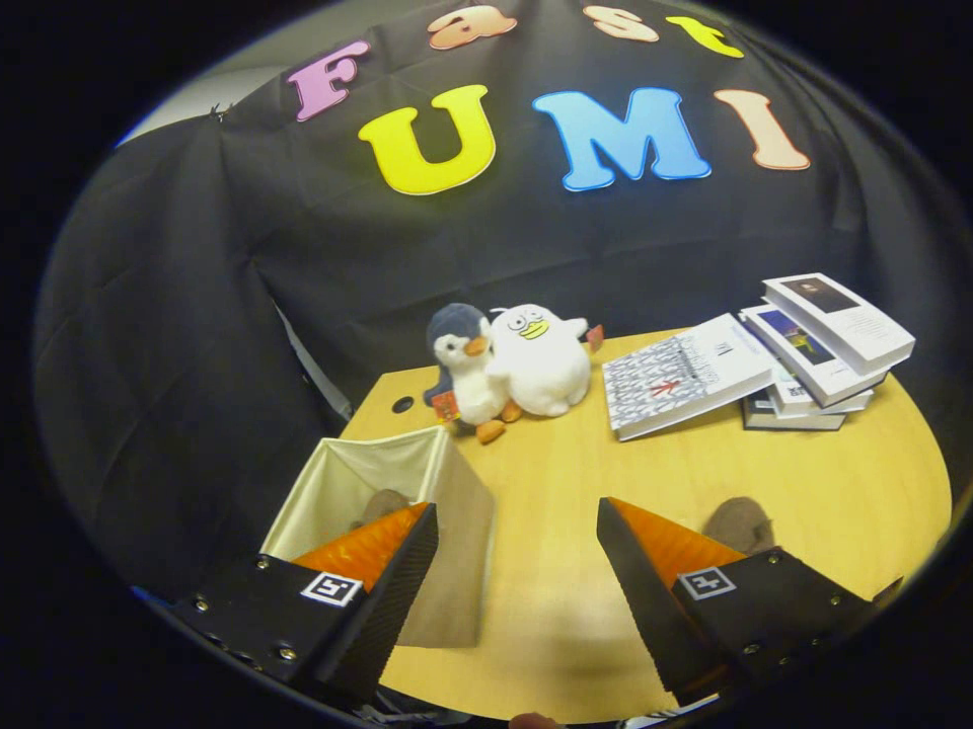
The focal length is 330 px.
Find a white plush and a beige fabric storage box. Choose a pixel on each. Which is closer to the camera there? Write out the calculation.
White plush: at (540, 362), depth: about 46.6 cm
Beige fabric storage box: at (414, 464), depth: about 34.8 cm
Compare the depths: 34.8 < 46.6
Closer to the camera: beige fabric storage box
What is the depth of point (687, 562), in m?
0.078
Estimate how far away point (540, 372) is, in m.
0.467
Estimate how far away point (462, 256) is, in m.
0.655
